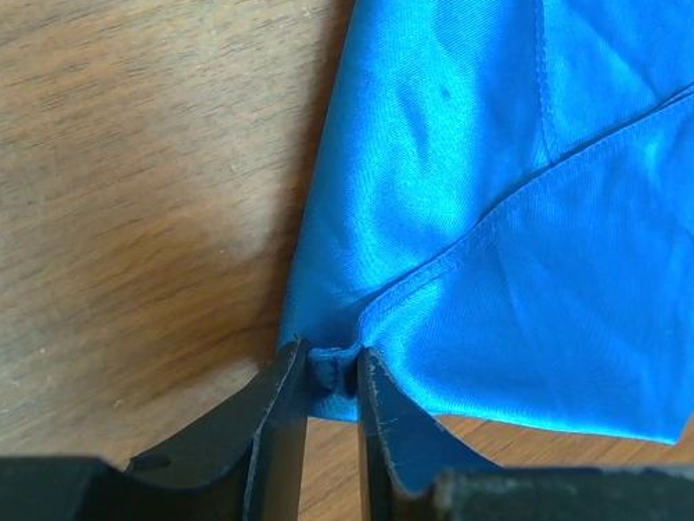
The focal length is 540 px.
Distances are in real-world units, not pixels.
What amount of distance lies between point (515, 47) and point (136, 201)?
126 millimetres

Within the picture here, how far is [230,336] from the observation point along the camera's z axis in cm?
16.5

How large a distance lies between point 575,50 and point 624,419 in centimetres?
15.6

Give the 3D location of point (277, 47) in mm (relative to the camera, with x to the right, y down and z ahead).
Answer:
(-19, -58, 147)

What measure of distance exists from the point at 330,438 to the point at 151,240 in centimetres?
9.4

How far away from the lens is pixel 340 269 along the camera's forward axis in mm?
153

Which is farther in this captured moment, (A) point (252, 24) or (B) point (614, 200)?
(B) point (614, 200)

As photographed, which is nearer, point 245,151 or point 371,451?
point 371,451

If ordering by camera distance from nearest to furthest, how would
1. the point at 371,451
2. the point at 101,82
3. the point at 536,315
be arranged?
the point at 371,451 → the point at 101,82 → the point at 536,315

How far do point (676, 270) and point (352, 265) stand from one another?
168 millimetres

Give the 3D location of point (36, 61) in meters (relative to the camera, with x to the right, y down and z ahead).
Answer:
(-0.072, -0.046, 0.126)

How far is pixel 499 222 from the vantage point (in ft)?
0.600

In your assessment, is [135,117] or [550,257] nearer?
[135,117]

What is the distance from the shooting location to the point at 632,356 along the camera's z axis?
22.7 cm

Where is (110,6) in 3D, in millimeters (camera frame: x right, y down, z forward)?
(-56, -60, 129)

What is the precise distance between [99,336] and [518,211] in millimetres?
139

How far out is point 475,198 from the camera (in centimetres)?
17.6

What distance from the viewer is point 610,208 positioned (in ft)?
0.683

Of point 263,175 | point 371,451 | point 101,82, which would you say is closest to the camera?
point 371,451

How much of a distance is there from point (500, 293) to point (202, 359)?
10.2cm

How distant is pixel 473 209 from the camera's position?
0.576 ft

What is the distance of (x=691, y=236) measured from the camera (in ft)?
0.770

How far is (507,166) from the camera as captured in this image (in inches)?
7.13
